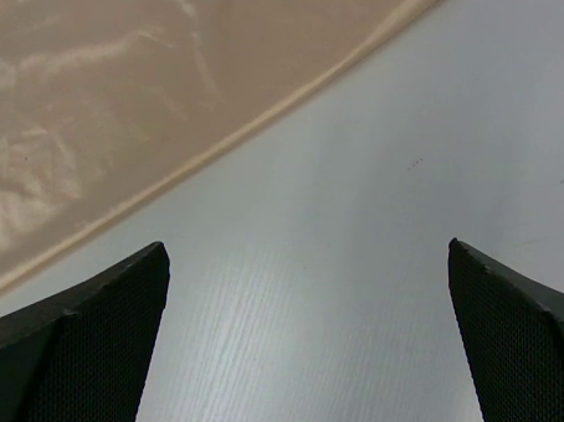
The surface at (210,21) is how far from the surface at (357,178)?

Estimated: 21.0 cm.

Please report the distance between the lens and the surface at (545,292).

9.9 cm from the camera.

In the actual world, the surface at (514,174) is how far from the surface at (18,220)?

approx 43.7 cm

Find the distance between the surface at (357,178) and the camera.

It's roughly 38.2 cm from the lens.

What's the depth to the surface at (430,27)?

Close to 38.8 cm.

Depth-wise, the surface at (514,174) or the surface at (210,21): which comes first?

Pretty sure it's the surface at (514,174).

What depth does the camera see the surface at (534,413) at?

Somewhere near 9.2 cm.

